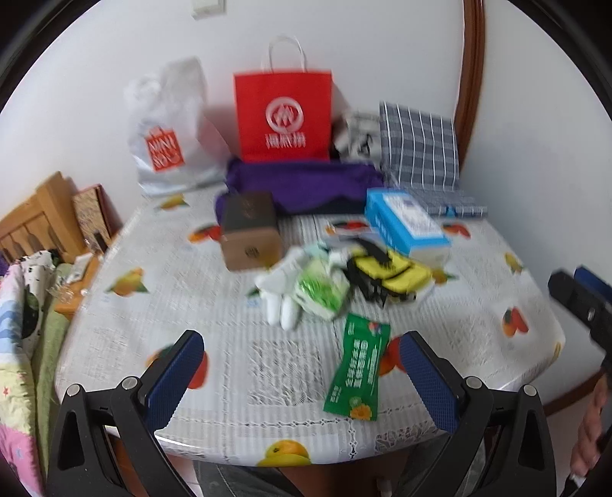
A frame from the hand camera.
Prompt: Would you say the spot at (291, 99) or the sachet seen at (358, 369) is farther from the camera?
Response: the spot at (291, 99)

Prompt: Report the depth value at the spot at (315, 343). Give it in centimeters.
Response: 25.6 centimeters

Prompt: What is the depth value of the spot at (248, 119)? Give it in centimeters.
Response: 46.9 centimeters

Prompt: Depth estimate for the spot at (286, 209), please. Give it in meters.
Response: 0.406 meters

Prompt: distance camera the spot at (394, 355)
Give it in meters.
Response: 0.243 meters

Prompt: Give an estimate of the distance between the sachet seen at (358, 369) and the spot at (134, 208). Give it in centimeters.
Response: 86.0 centimeters

